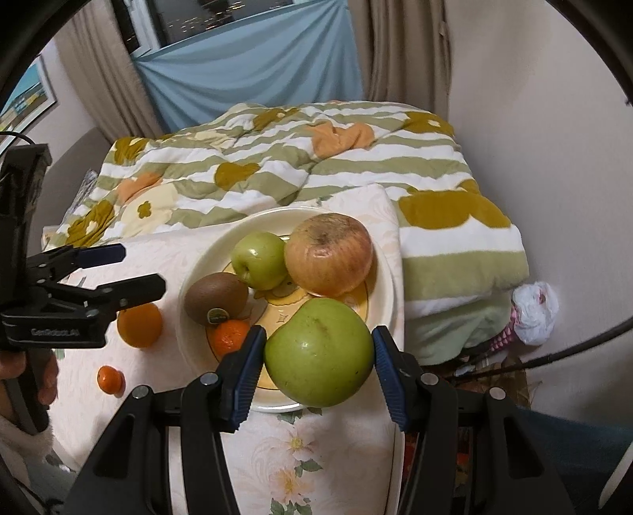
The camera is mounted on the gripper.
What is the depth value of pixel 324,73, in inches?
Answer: 40.2
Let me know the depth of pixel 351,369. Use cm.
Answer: 9.0
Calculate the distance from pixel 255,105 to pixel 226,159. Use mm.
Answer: 598
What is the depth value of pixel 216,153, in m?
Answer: 0.767
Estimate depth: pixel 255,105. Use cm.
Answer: 105.1
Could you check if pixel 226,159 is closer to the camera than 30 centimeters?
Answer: nope
